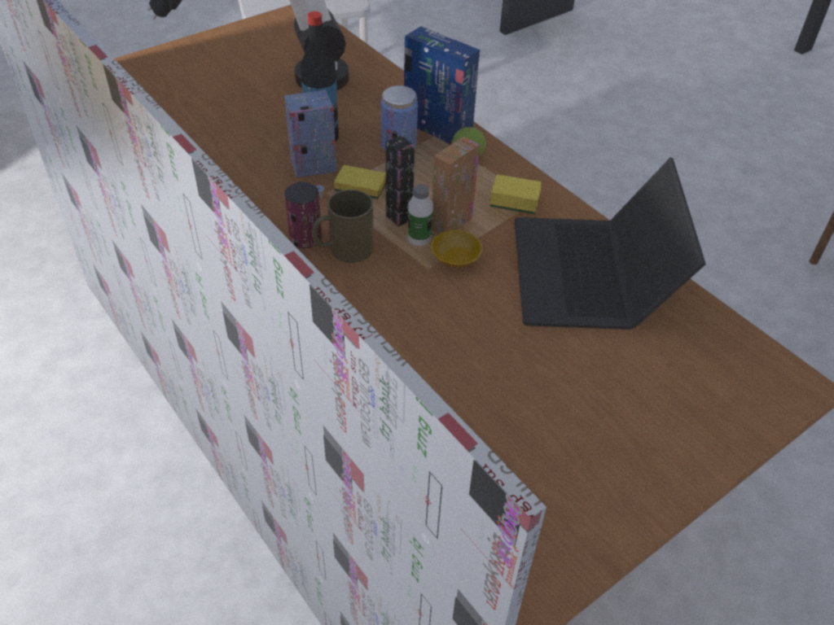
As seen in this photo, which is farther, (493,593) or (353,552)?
(353,552)

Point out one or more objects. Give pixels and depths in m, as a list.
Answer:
- bowl [456,248]: 1.698 m
- sponge [361,181]: 1.807 m

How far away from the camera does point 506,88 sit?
11.206 ft

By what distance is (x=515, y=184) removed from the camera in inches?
70.41

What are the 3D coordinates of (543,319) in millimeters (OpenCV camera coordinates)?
(234, 13, 1558)

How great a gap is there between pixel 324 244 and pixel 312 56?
0.433 metres

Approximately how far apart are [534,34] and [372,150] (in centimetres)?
209.0

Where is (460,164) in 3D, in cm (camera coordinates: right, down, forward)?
(8.4, -28.4, 162.0)

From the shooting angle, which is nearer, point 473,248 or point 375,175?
point 473,248

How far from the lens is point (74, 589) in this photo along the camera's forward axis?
1.905 meters

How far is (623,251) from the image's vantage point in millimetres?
1672

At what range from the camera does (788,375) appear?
1495mm

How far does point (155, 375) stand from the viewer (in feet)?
7.408

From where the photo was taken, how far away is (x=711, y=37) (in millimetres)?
3750

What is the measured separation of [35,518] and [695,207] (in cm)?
225.6

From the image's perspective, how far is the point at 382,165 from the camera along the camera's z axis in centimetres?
189.0

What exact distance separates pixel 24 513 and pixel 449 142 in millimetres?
1352

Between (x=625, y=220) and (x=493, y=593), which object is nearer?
(x=493, y=593)
